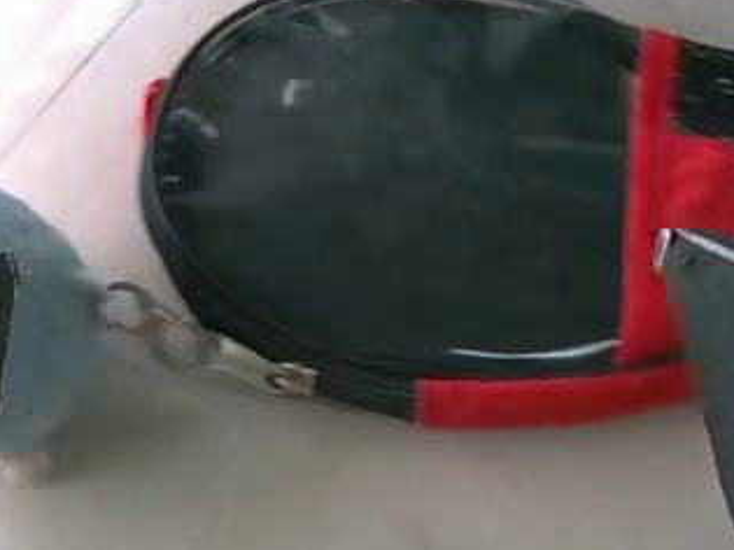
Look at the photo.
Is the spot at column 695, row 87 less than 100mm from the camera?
No.
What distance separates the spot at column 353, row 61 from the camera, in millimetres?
309mm.
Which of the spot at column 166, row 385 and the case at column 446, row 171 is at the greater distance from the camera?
The case at column 446, row 171.
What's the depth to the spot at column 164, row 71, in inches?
12.4in.
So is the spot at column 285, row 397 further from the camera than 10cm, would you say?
Yes.
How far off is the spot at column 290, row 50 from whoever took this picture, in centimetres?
31.1cm.
